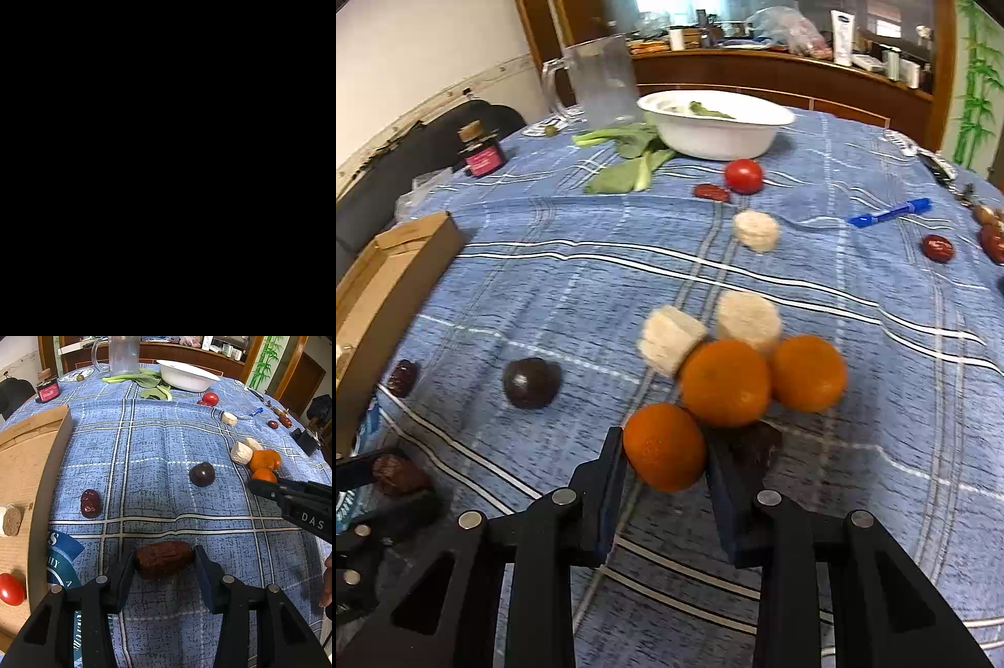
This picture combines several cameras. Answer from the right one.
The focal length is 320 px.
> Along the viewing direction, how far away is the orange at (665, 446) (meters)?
0.098 m
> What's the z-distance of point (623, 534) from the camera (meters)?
0.107 m
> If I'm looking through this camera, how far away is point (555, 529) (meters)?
0.061 m
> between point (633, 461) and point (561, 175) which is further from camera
point (561, 175)
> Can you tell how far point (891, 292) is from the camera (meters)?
0.159 m
